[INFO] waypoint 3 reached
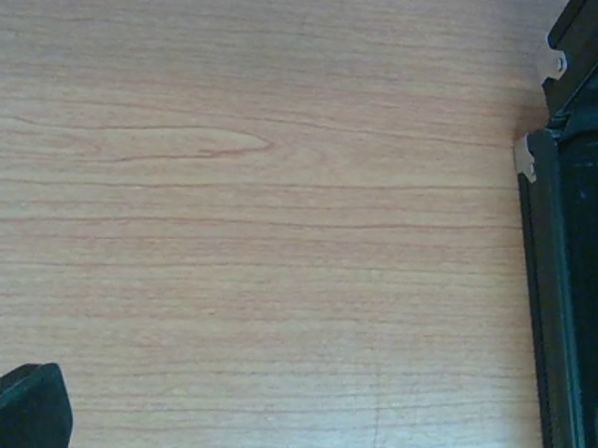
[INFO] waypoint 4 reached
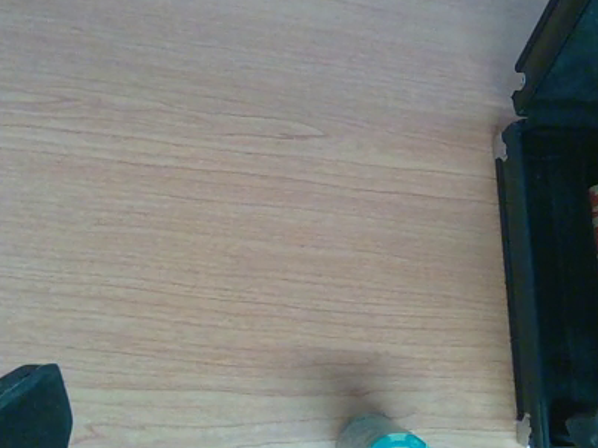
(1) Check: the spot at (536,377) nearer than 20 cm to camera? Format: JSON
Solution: {"value": false}
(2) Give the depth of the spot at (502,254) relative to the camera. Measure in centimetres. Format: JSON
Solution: {"value_cm": 38.4}
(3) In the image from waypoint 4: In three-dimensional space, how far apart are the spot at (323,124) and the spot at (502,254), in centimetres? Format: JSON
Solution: {"value_cm": 14.9}
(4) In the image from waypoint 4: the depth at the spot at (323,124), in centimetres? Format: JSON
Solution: {"value_cm": 39.5}
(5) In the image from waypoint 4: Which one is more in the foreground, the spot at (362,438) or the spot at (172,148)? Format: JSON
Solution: {"value": "spot at (362,438)"}
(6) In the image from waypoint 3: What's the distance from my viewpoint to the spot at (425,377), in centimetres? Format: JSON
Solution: {"value_cm": 26.1}
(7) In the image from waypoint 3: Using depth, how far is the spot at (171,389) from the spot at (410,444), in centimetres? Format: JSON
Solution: {"value_cm": 10.7}
